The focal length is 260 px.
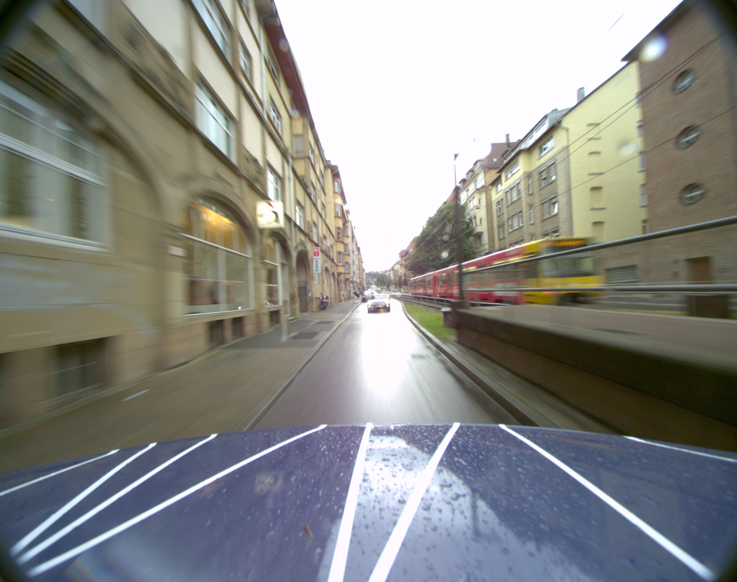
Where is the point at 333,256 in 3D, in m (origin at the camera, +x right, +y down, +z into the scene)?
(-4.32, -4.46, 30.81)

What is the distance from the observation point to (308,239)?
18.2 metres

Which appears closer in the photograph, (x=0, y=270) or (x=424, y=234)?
(x=0, y=270)

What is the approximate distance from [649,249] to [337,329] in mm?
21586

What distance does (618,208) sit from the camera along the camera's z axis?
24.1 meters

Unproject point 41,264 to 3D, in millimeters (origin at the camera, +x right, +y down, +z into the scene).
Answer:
(-4276, -379, 3372)

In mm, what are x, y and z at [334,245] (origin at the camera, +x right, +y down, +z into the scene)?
(-4268, -5863, 31468)

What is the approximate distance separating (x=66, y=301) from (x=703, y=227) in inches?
1008

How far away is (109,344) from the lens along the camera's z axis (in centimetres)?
421

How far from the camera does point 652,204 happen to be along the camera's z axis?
16.9 m

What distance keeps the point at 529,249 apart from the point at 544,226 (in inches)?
786

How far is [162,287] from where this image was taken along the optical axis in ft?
16.8

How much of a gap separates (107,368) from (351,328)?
819cm

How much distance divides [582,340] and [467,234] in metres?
41.8

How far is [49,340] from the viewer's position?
343 cm

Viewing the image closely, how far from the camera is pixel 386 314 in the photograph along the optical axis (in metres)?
17.6

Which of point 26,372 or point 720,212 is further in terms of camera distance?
point 720,212

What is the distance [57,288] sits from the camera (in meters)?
3.52

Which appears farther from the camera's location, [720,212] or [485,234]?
[485,234]

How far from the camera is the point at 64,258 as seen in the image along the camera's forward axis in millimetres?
3742

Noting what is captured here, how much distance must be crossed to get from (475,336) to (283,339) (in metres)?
6.36

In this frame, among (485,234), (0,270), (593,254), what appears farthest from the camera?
(485,234)

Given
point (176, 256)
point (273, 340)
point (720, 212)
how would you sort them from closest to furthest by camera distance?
1. point (176, 256)
2. point (273, 340)
3. point (720, 212)
